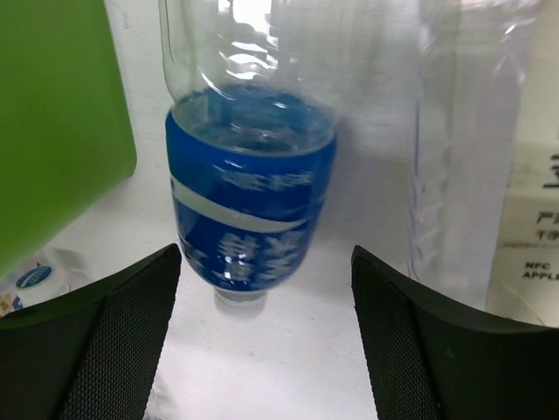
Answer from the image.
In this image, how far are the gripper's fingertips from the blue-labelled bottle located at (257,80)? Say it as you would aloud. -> three inches
